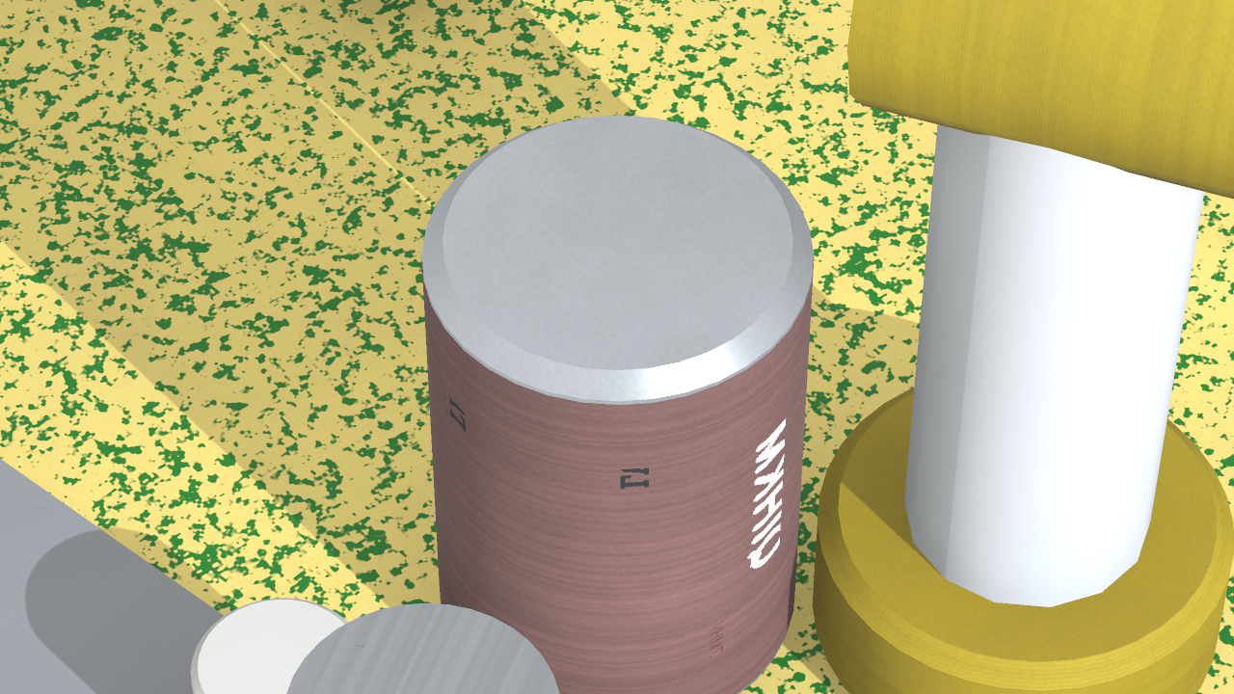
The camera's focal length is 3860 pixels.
What is the depth value of the can located at [621, 401]? 70.4 cm.
Find out if the spot at pixel [844, 343] is farther than 180 cm from the camera
(Y/N) N
How far back from the lens is the spot at pixel [815, 595]? About 79.4 cm from the camera.
Say the depth of the spot at pixel [93, 0]. The spot at pixel [93, 0] sits about 92.9 cm away.
what is distance of the spot at pixel [202, 208] to the camera That's 88.3 cm.
